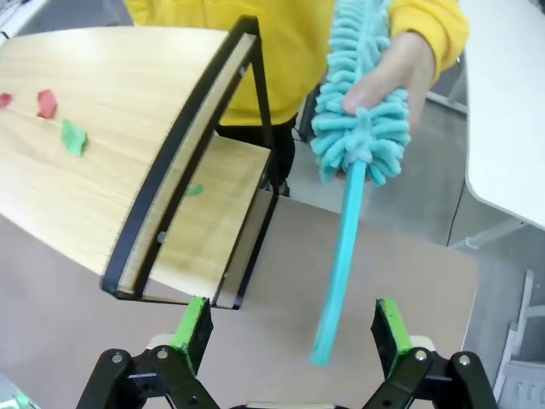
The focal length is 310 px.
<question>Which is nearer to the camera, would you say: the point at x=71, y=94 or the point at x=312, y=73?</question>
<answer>The point at x=71, y=94</answer>
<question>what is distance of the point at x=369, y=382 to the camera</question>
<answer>42.6 centimetres</answer>
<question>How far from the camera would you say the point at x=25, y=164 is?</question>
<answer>18.5 centimetres</answer>
